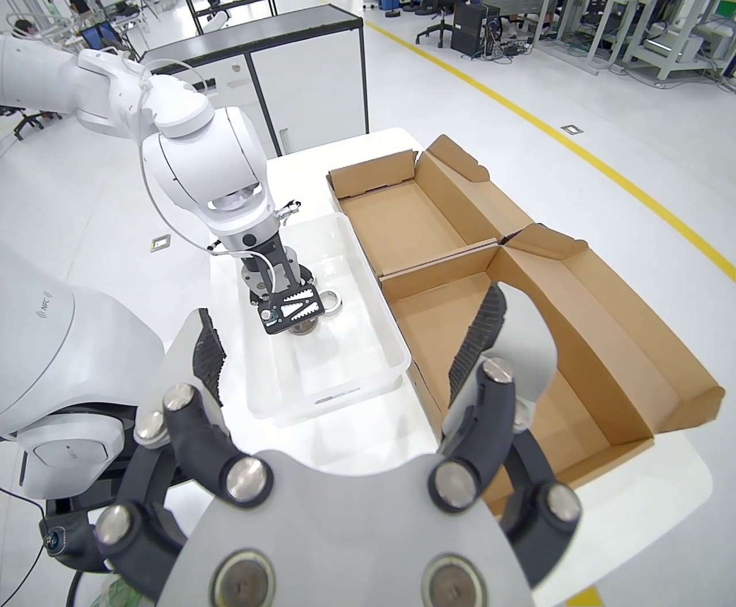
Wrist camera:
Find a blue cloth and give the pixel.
No blue cloth in this image.

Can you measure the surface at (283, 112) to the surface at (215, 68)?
23.4 cm.

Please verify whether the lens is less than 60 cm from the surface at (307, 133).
No.

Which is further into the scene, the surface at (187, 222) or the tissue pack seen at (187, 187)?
Tissue pack not found.

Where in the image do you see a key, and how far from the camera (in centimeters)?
Not found.

